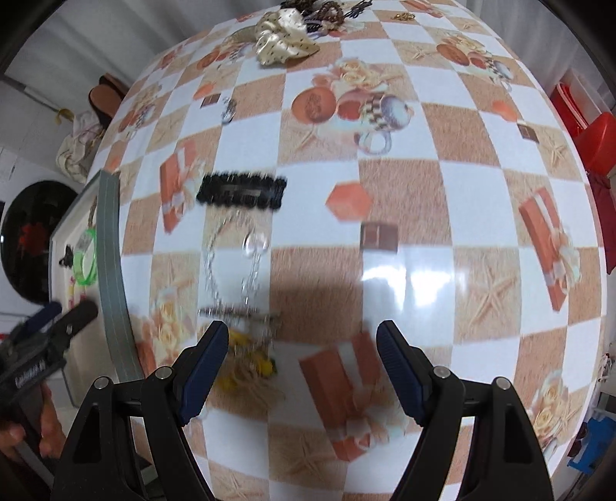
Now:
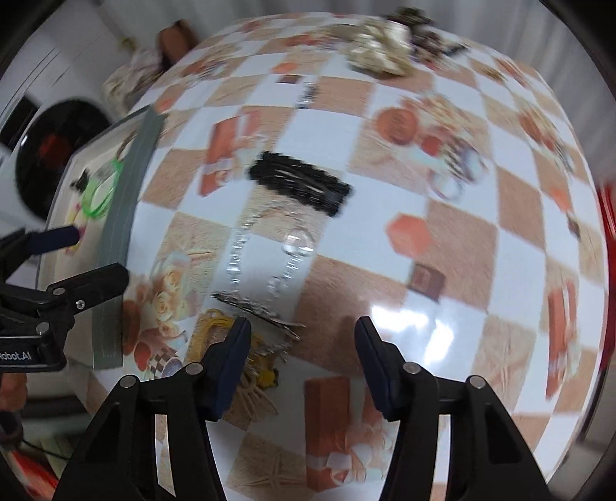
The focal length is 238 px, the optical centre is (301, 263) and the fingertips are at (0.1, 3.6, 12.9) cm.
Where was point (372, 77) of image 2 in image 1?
[282, 68]
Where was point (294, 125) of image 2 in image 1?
[223, 141]
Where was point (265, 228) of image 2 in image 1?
[225, 242]
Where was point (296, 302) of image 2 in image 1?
[268, 294]
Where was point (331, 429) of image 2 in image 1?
[338, 399]
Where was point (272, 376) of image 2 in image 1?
[269, 365]
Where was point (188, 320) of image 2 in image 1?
[190, 340]
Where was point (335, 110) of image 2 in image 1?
[255, 114]
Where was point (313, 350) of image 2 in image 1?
[296, 331]
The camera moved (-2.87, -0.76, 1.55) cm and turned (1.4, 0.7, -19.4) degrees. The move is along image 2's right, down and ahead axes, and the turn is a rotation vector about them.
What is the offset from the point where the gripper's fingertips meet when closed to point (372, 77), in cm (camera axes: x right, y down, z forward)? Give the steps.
In image 1: (282, 68)
Lens distortion: too large to triangulate
Depth by eye ≈ 19.2 cm
Right of the camera ≈ 7.7 cm
Down from the camera ≈ -20.3 cm
Offset = (right, down, depth) − fingertips = (7.7, -20.3, 19.2) − (0.1, 3.6, 12.9) = (7.6, -23.9, 6.3) cm
If I closed now, would that point be between the fingertips? no
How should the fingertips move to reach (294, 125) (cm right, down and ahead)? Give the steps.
In image 1: (223, 141)
Lens distortion: too large to triangulate
Depth by eye ≈ 18.6 cm
Right of the camera ≈ -0.7 cm
Down from the camera ≈ -12.3 cm
Offset = (right, down, depth) − fingertips = (-0.7, -12.3, 18.6) − (0.1, 3.6, 12.9) = (-0.8, -15.9, 5.7) cm
If I closed now, would that point be between the fingertips? no
